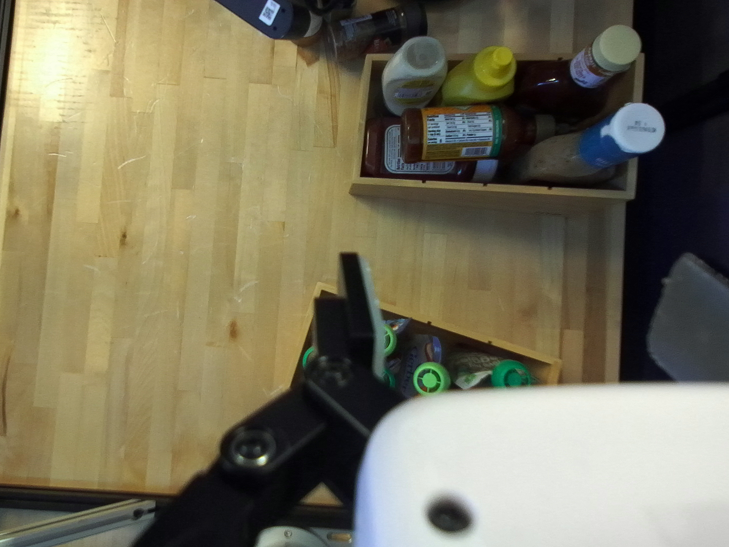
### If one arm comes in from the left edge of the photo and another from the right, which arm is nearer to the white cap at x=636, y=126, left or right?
right

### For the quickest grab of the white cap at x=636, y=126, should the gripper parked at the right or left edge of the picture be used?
right

